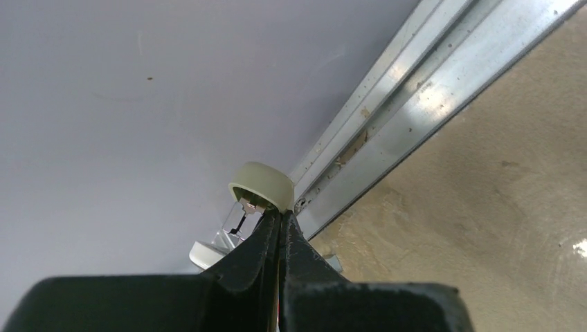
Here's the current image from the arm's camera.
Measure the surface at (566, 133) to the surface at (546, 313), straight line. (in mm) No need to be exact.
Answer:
The distance from the surface at (566, 133) to the surface at (546, 313) is 73 millimetres.
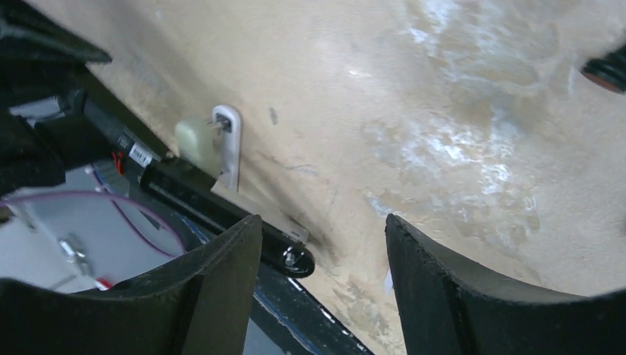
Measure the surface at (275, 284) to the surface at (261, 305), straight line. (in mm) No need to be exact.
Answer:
The distance from the surface at (275, 284) to the surface at (261, 305) is 42 millimetres.
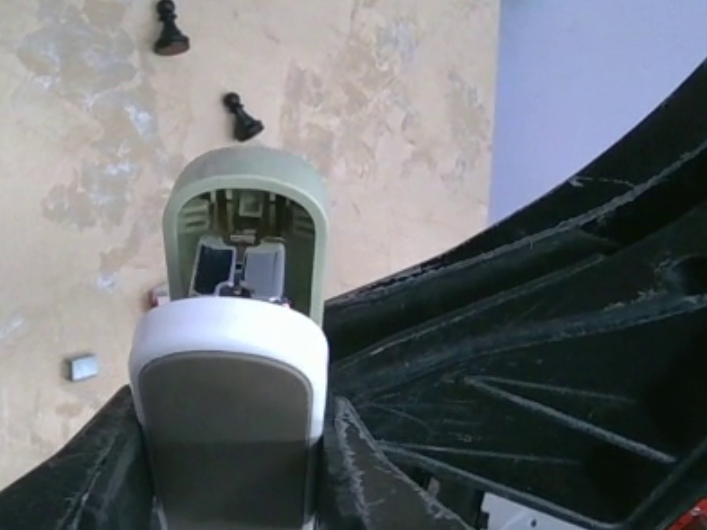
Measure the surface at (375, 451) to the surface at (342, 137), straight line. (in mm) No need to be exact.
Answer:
The distance from the surface at (375, 451) to the surface at (342, 137) is 558 millimetres.
